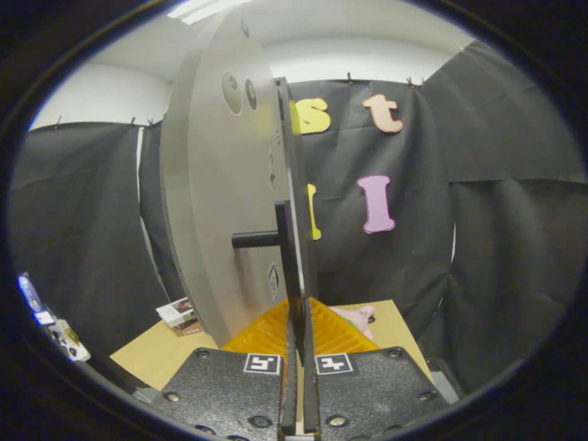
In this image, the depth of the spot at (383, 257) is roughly 95.2 cm.
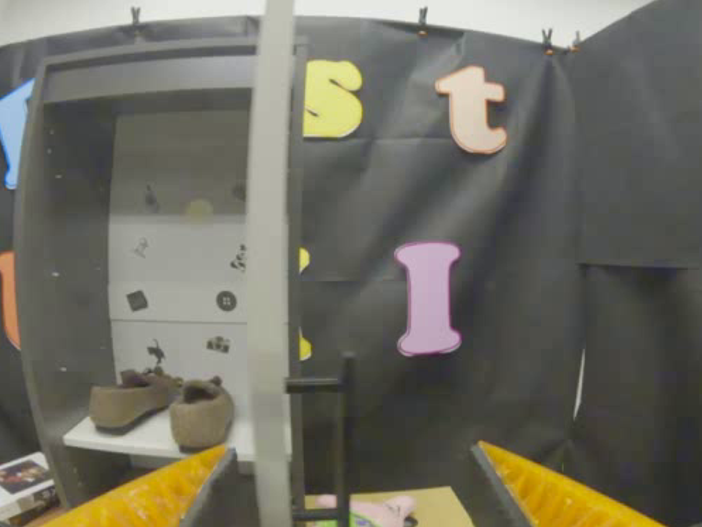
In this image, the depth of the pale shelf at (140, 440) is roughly 58.0 cm.
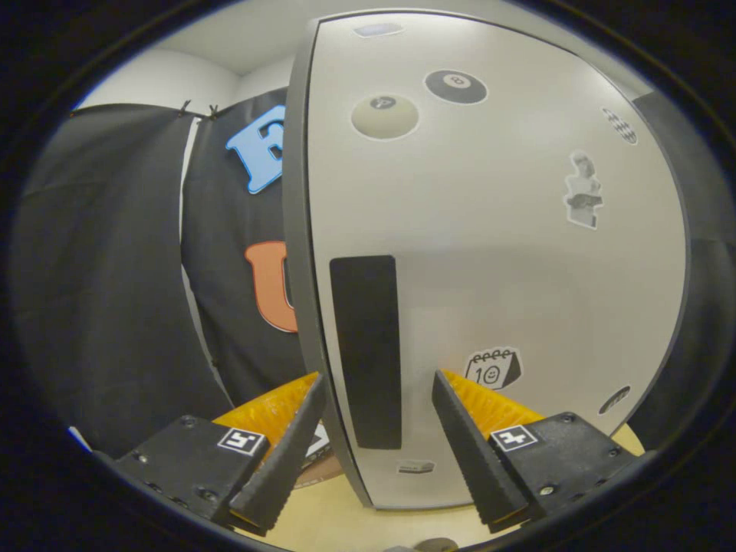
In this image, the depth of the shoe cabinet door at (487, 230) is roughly 12.7 cm.
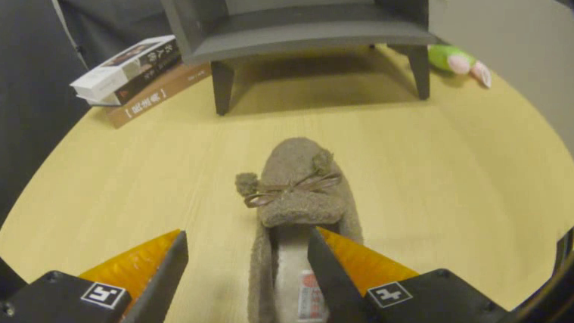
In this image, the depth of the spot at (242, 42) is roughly 28.1 cm.
